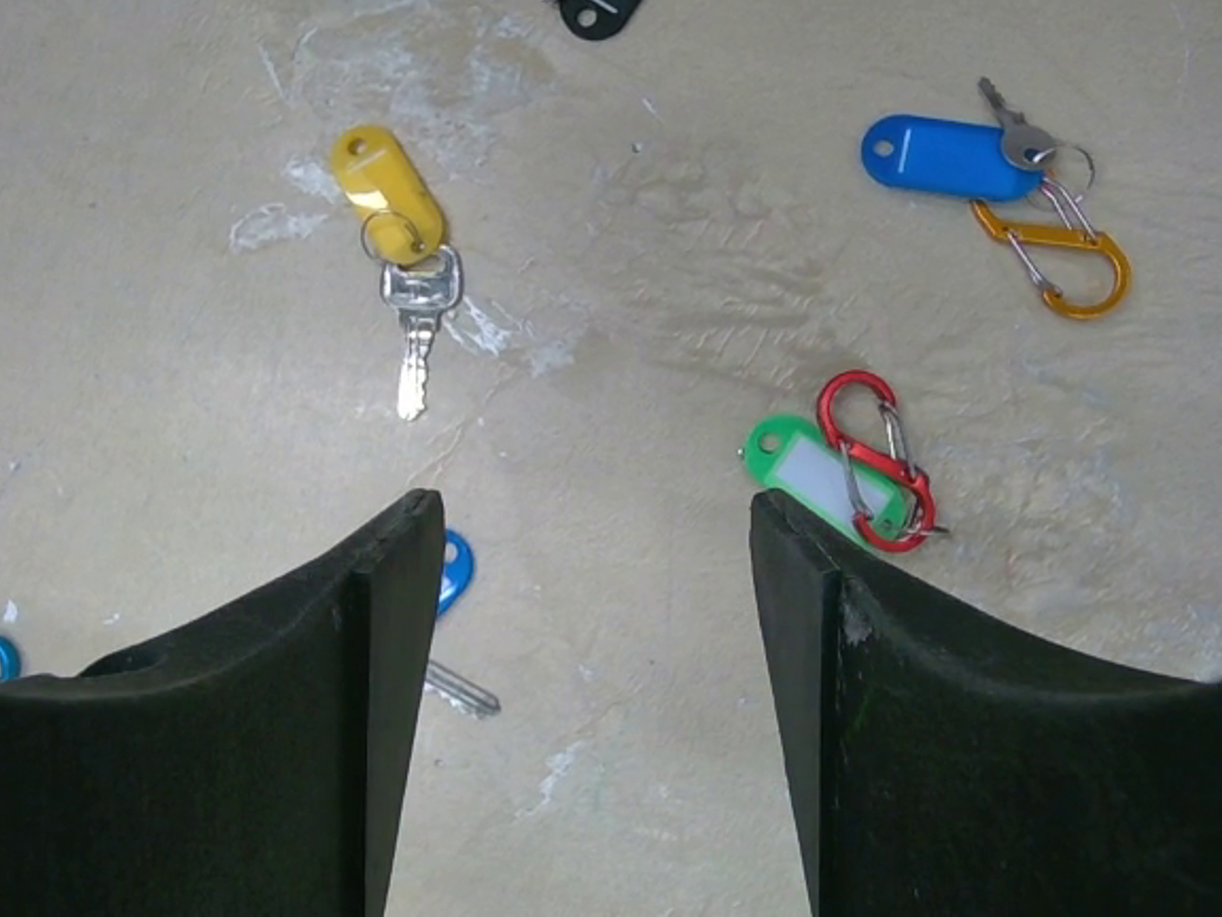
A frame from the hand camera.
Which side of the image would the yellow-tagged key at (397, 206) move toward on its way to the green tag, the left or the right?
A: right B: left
A
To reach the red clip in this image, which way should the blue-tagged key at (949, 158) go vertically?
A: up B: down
B
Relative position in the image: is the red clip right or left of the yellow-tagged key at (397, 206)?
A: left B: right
B
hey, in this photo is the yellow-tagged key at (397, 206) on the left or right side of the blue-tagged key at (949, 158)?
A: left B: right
A
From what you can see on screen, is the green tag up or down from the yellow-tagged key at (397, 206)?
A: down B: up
A
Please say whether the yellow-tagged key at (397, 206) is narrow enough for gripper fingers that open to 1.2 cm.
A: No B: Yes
A
